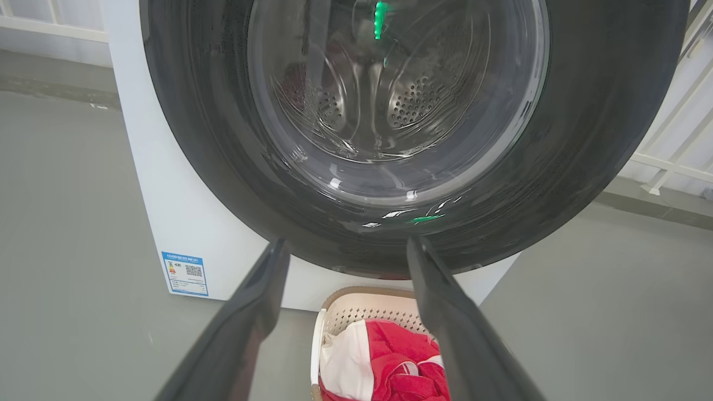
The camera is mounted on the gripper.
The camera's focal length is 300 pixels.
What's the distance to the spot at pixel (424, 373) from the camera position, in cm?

I'd estimate 48.3cm.

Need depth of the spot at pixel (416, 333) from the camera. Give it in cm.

Estimated at 54.6cm.

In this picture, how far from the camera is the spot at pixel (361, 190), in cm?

46.9cm from the camera.

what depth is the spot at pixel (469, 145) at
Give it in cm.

The depth is 42.1cm.

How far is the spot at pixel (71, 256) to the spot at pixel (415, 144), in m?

That's roughly 0.747m.

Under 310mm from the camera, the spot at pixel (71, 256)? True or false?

False.

